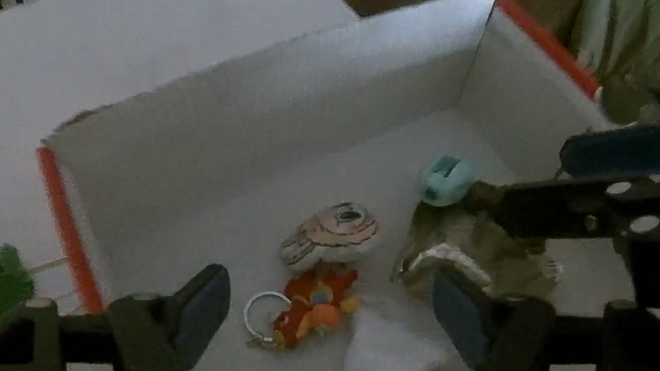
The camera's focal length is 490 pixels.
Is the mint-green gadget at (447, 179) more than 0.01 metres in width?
yes

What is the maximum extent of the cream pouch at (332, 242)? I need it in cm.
5.4

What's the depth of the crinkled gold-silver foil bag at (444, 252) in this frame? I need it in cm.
24.3

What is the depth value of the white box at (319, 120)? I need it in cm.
27.7

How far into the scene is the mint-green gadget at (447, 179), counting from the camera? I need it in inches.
10.7

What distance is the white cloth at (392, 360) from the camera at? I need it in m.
0.218

